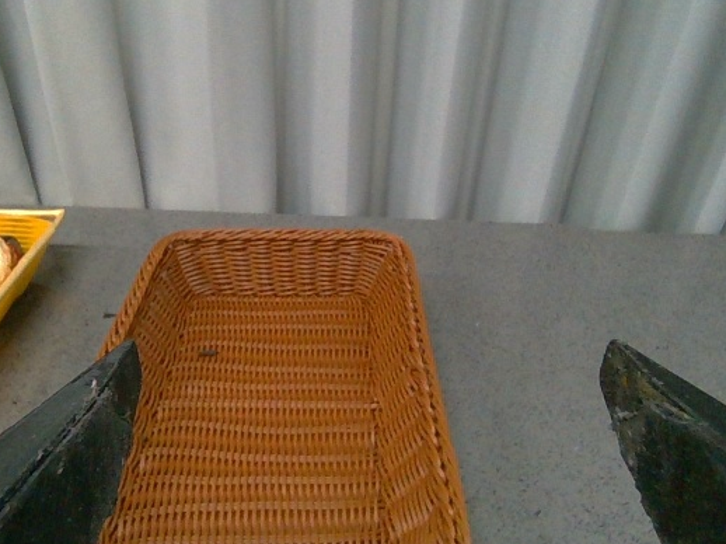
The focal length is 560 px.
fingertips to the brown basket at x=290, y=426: 13.5 in
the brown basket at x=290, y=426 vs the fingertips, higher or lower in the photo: lower
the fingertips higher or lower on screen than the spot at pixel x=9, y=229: lower
